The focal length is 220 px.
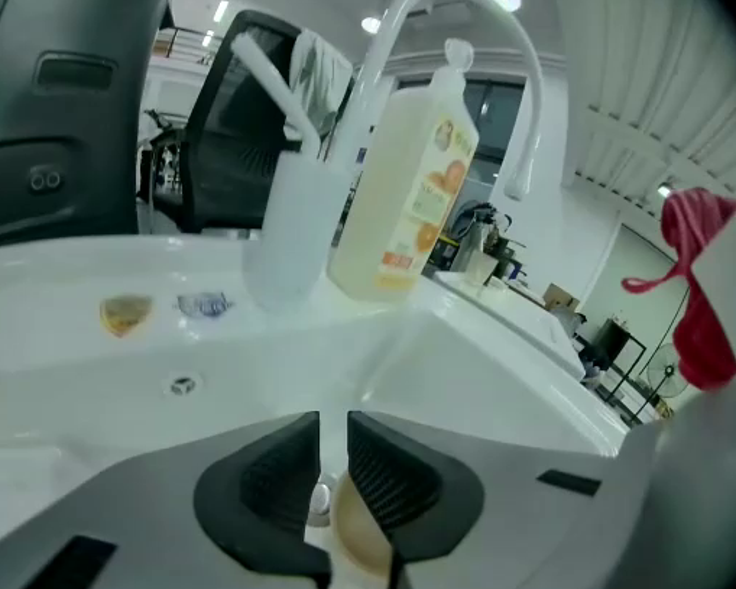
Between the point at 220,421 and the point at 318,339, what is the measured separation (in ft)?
0.354

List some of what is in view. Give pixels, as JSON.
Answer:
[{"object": "bowl", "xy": [357, 534]}]

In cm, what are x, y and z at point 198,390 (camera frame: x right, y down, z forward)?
(-11.2, 6.5, 11.3)

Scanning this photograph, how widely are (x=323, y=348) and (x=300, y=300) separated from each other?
52mm

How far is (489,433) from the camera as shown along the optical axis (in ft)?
0.748

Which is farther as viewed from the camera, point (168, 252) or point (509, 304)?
point (509, 304)

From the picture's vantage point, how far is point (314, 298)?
20.2 cm

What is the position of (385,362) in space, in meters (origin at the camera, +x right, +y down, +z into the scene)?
(0.024, 0.090, 0.285)

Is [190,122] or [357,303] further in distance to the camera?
[190,122]

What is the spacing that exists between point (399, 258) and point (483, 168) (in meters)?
5.502

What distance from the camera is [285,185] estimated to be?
0.132m

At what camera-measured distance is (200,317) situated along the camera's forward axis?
0.119m

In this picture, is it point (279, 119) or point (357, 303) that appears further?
point (279, 119)

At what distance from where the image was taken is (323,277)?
246 mm

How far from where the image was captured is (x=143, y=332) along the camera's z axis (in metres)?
0.088

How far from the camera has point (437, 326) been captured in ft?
0.916

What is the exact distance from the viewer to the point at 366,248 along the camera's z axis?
0.220 meters

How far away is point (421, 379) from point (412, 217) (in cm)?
20.1
